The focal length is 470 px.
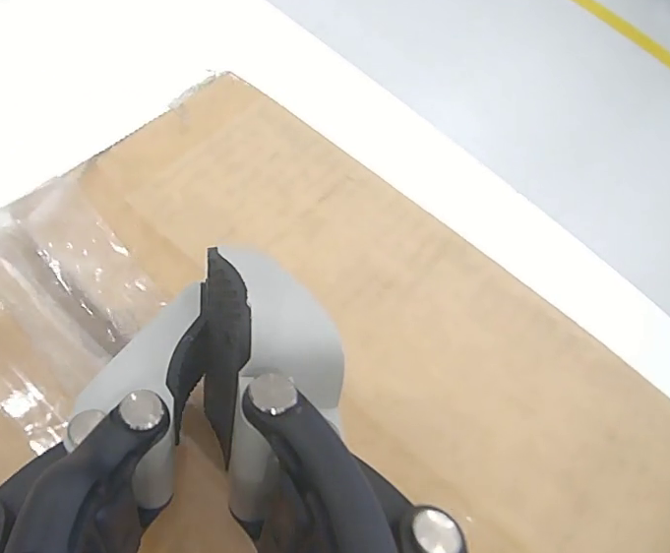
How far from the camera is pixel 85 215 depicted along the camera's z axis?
153mm

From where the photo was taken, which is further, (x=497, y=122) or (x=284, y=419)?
(x=497, y=122)

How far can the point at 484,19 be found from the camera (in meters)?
1.665

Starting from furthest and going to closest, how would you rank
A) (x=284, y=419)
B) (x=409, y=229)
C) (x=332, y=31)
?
(x=332, y=31)
(x=409, y=229)
(x=284, y=419)

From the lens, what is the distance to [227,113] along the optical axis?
19.3 cm

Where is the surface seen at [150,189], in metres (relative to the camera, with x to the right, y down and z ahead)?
(-0.069, -0.032, 0.167)

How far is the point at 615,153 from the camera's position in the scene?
153.8cm

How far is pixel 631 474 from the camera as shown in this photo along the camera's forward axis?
0.565 ft

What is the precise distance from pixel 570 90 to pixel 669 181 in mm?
385

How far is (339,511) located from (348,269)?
0.370 ft

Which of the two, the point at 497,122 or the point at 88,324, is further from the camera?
the point at 497,122

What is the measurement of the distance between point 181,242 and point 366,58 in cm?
141.5

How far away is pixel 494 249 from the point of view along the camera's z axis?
418 mm

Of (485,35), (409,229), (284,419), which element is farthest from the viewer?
(485,35)

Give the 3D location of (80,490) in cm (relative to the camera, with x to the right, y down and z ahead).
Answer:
(-3.8, 3.3, 6.4)

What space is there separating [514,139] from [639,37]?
2.749 ft

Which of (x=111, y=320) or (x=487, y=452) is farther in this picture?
(x=487, y=452)

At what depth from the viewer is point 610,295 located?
431mm

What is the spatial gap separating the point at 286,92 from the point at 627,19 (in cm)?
196.6

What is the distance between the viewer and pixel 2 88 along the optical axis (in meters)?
0.351

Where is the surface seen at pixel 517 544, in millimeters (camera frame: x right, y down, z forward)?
(52, 78, 148)

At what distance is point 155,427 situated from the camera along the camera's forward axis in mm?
77

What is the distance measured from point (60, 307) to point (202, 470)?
0.218 feet
